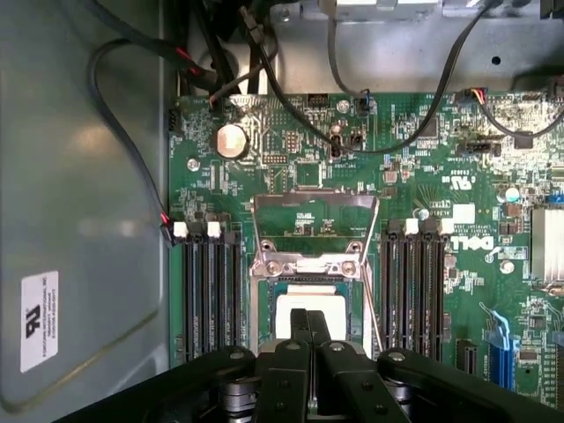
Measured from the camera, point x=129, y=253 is 18cm away.
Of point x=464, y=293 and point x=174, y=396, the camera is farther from point x=464, y=293.
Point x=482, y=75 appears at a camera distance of 23cm.
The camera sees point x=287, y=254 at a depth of 22cm.
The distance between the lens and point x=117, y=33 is 16cm.
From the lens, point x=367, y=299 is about 22cm away.
